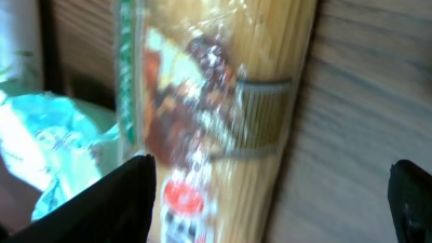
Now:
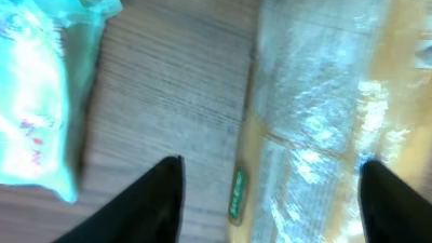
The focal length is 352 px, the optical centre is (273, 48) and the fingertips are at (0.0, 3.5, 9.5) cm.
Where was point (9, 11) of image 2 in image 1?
[66, 134]
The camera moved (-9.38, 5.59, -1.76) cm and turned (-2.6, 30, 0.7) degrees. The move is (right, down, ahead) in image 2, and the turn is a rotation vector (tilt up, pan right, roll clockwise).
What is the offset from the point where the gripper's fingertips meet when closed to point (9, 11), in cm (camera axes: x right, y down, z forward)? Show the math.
In image 1: (66, 134)
Lens distortion: small
Without the rotation = (66, 134) rotated by (2.6, -30, -0.7) degrees = (-337, 179)
Shift in x = -337 - 9 = -346 px
Pixels from centre = -337 - 273 = -610 px
Depth = (focal length * move right - pixels from centre * move ahead) / shift = (352 * (-9.38) - (-610) * (-1.76)) / (-346) = (-3301.76 - 1073.6) / (-346) = -4375.36 / (-346) = 12.6 cm
Right of the camera ≈ -9.6 cm
Down from the camera ≈ -1.3 cm
From the fingertips = (right, down, depth) - fingertips = (-9.6, -1.3, 12.6) - (0.0, 3.5, 9.5) = (-9.6, -4.8, 3.1) cm
Is that point where the fingertips would close? no
